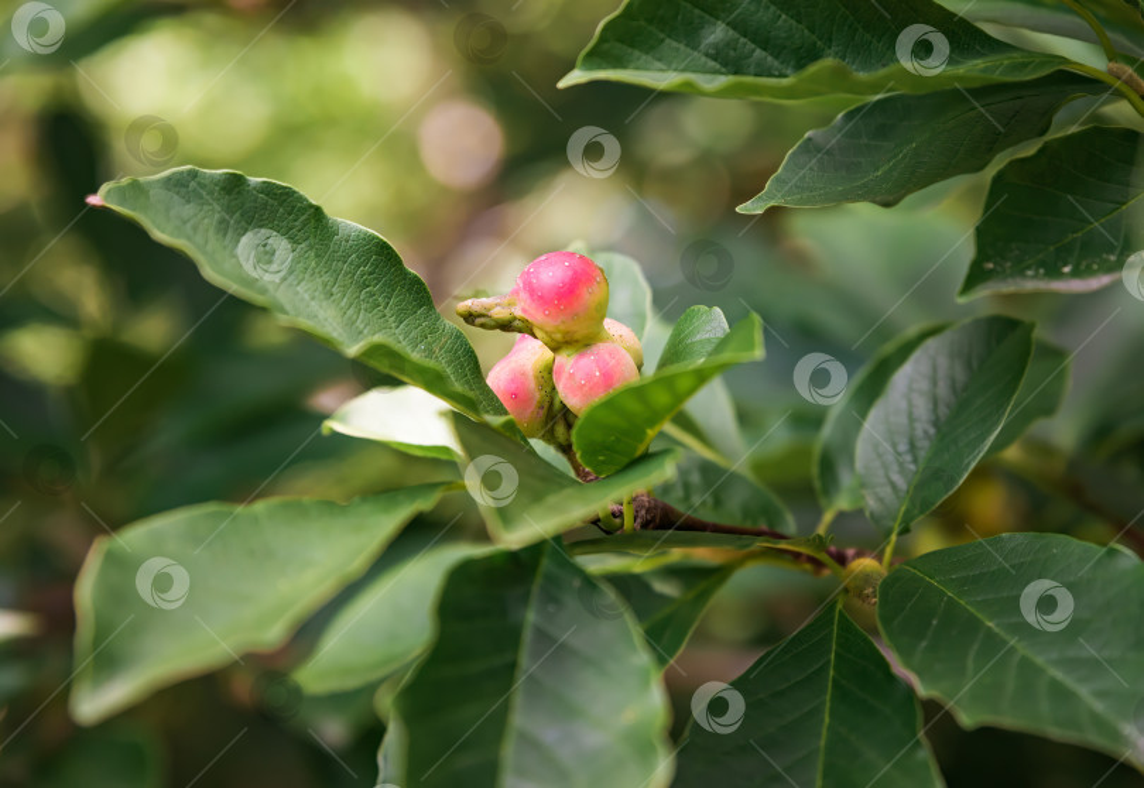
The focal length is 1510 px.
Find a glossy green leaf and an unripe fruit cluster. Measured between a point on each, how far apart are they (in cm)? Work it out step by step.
Glossy green leaf: at (308, 274), depth ≈ 21.6 cm
Unripe fruit cluster: at (558, 341), depth ≈ 22.5 cm
Offset across the image ≈ 3.7 cm
Depth offset = 22.5 - 21.6 = 0.9 cm
Straight-line distance = √(offset across the image² + depth offset²) = √(3.7² + 0.9²) = 3.8 cm
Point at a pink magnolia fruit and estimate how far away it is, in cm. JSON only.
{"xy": [526, 384], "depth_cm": 22.7}
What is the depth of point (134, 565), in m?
0.192
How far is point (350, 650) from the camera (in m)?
0.240
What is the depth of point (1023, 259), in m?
0.239
